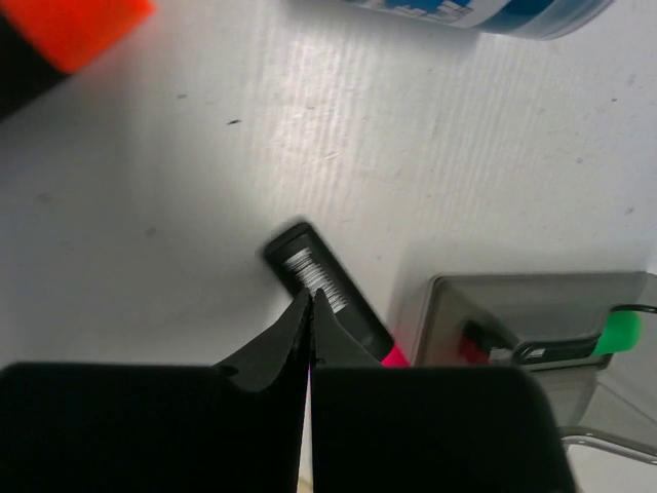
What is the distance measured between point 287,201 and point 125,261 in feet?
0.213

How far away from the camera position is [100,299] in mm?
152

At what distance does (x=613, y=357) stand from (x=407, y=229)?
190mm

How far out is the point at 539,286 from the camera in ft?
0.664

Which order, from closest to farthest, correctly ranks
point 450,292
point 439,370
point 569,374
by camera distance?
1. point 439,370
2. point 450,292
3. point 569,374

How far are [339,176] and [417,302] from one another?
7.7 centimetres

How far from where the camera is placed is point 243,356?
86 millimetres

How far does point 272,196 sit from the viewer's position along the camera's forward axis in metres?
0.157

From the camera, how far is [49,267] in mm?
143

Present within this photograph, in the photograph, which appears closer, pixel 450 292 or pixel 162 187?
pixel 162 187

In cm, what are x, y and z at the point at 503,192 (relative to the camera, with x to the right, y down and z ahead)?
(8.2, -2.8, 18.8)

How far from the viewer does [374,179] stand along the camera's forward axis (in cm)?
16.7

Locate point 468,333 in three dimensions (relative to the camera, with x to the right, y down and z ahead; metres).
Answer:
(0.060, 0.034, 0.171)

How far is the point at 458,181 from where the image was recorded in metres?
0.179

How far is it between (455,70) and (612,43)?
0.078 m

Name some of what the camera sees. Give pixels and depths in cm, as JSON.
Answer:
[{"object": "grey bin", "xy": [513, 298], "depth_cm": 18.0}, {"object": "green highlighter", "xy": [621, 331], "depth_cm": 22.6}, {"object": "pink highlighter", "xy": [307, 265], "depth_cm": 16.0}]

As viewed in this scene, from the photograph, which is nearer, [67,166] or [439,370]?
[439,370]

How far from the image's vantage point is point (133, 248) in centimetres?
14.9
